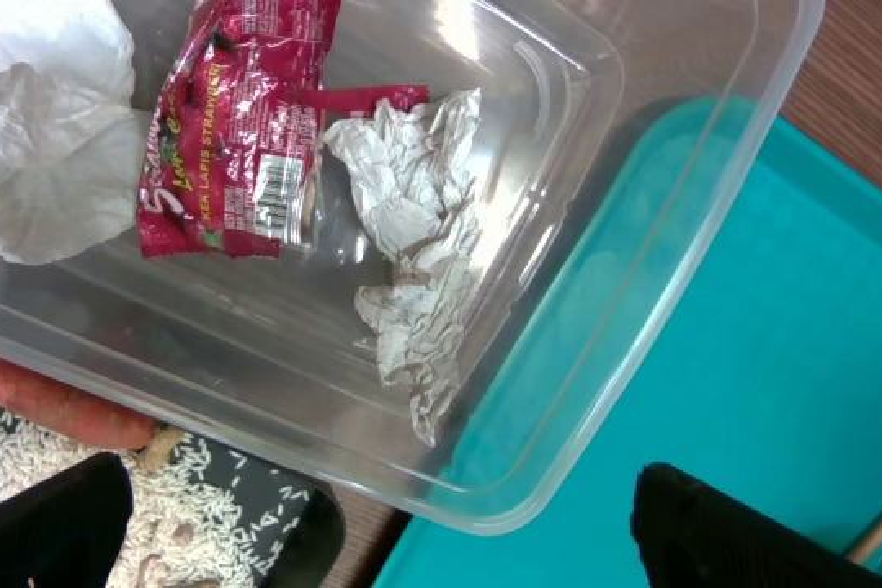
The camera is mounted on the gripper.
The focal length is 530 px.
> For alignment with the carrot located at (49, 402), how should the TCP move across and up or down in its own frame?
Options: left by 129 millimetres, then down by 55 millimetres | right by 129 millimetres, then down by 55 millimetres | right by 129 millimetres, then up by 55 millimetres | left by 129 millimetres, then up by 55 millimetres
left by 129 millimetres, then down by 55 millimetres
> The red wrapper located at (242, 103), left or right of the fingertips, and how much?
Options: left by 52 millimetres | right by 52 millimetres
left by 52 millimetres
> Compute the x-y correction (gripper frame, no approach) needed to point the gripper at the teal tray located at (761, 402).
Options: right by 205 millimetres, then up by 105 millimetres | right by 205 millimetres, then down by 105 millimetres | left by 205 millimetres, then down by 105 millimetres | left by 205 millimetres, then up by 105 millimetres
right by 205 millimetres, then down by 105 millimetres
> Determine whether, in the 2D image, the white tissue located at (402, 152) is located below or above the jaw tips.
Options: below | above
above
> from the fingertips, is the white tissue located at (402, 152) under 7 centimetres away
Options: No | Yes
No
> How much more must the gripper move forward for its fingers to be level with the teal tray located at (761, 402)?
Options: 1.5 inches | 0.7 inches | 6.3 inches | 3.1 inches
6.3 inches
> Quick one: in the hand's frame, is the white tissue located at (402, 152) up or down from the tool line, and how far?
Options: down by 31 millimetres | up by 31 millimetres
up by 31 millimetres
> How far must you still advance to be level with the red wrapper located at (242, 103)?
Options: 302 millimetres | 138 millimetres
138 millimetres
